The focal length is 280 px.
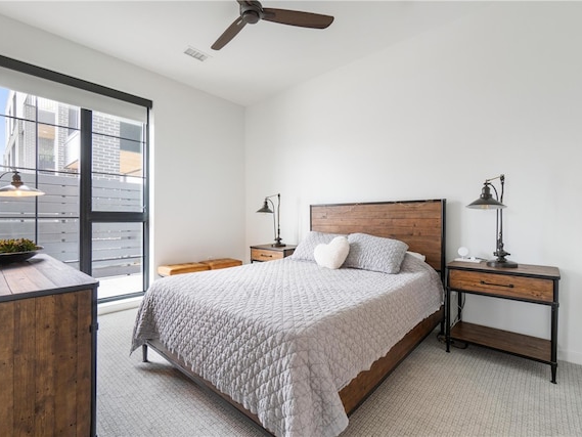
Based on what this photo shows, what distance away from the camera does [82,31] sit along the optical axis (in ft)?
9.51

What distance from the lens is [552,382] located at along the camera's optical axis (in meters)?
1.88

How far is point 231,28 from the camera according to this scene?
2.21 meters

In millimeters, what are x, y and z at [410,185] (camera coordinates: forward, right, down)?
(2958, 1272, -346)

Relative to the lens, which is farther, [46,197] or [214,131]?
[214,131]

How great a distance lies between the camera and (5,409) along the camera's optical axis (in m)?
1.13

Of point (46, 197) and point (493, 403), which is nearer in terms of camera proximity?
point (493, 403)

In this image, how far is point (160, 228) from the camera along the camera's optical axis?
380cm

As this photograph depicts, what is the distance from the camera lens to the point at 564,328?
7.13 feet

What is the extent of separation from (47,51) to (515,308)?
5.10m

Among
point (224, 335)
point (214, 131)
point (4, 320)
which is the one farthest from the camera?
point (214, 131)

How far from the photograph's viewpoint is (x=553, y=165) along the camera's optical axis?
7.24 ft

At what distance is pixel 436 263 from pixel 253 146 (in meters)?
3.30

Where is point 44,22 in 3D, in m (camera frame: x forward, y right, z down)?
(2.79, -2.38, -1.90)

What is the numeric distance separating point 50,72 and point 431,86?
154 inches

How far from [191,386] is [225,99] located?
4.01 meters

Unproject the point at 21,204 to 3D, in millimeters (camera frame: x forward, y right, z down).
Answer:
(2971, -2767, -147)

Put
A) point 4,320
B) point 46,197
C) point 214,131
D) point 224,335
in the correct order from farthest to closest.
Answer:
point 214,131 → point 46,197 → point 224,335 → point 4,320

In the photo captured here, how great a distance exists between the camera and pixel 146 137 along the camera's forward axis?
3.84m

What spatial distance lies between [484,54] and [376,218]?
1791 millimetres

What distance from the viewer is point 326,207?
3.61m

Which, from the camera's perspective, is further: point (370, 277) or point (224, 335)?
point (370, 277)

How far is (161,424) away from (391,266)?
1.94m
